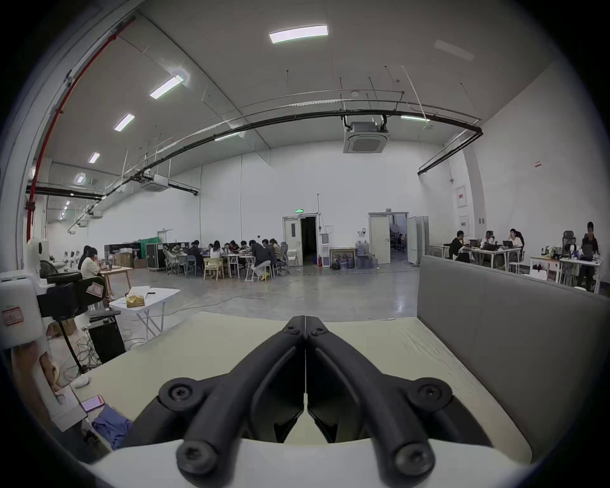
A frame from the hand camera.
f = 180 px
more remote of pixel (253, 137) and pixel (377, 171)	Pixel (377, 171)
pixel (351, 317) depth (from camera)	2.47 m
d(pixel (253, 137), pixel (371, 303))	6.54 m
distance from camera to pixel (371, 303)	2.95 m
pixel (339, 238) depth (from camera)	7.30 m
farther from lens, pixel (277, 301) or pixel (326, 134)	Pixel (326, 134)
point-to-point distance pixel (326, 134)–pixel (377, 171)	2.61 m
